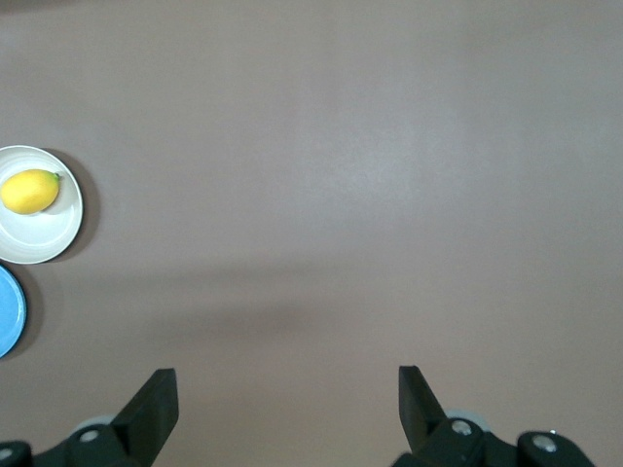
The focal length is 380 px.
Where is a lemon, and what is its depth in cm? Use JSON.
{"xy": [29, 191], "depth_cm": 58.7}
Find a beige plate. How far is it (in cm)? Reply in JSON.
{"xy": [44, 244], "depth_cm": 64.8}
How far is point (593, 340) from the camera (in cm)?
64.3
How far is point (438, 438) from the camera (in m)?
0.101
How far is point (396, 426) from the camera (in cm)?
66.4
